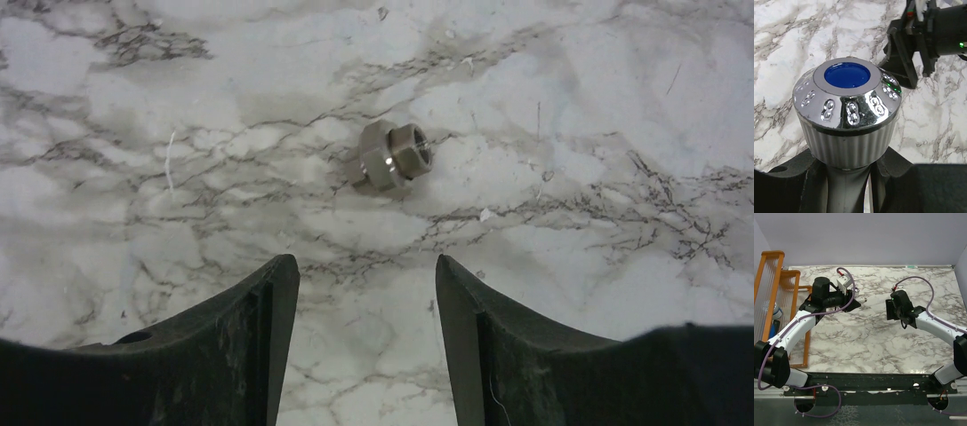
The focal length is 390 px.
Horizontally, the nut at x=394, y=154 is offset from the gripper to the right.
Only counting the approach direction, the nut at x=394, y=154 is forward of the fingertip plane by 0.066 m.
